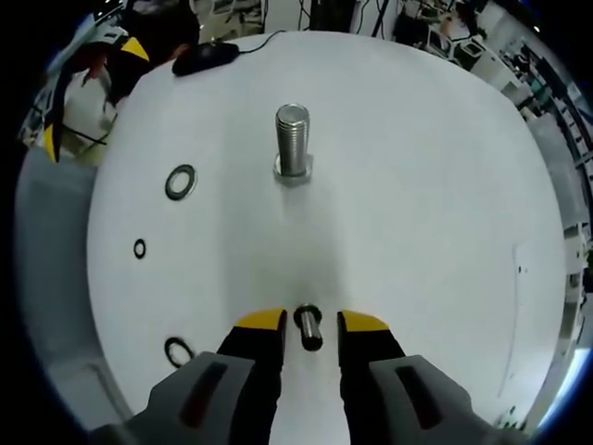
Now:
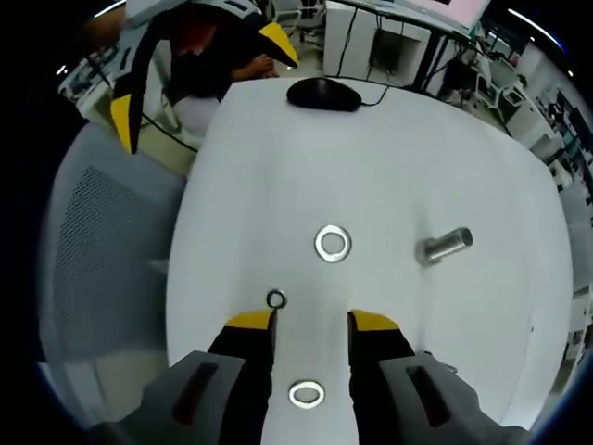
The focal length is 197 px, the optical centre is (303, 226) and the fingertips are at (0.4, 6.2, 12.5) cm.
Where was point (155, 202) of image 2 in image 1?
[77, 196]
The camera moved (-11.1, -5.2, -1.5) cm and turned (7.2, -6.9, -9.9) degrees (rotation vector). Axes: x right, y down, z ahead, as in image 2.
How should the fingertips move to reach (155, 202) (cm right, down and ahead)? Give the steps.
Same point in image 1: (77, 196)
Lens distortion: too large to triangulate
Depth by eye ≈ 18.4 cm
Right of the camera ≈ -17.5 cm
Down from the camera ≈ -2.8 cm
Offset = (right, down, depth) − fingertips = (-17.5, -2.8, 18.4) − (0.4, 6.2, 12.5) = (-17.9, -9.0, 5.9) cm
Would the fingertips close on that exact spot? no
